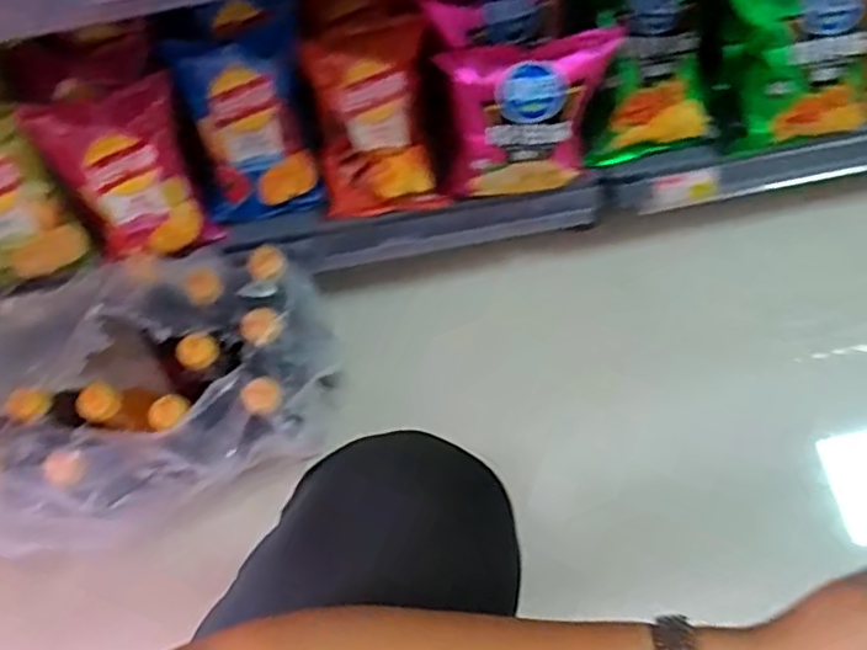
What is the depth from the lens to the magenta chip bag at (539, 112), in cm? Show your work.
Edge pixels: (432, 61), (611, 61)
Real span parallel to the image plane ≈ 17.5 cm
Span in the image = 611 - 432 = 179 px
Focal length ≈ 730 px
Depth = focal length · real span / span in the image = 730 · 17.5 / 179 = 71.4 cm
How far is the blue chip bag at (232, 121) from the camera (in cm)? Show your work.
Edge pixels: (225, 43), (267, 217)
Real span parallel to the image plane ≈ 18.9 cm
Span in the image = √((267 - 225)² + (217 - 43)²) = 179 px
Depth = focal length · real span / span in the image = 730 · 18.9 / 179 = 77.1 cm
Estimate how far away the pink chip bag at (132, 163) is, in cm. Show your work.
Edge pixels: (113, 90), (171, 255)
Real span parallel to the image plane ≈ 17.2 cm
Span in the image = √((171 - 113)² + (255 - 90)²) = 175 px
Depth = focal length · real span / span in the image = 730 · 17.2 / 175 = 71.7 cm
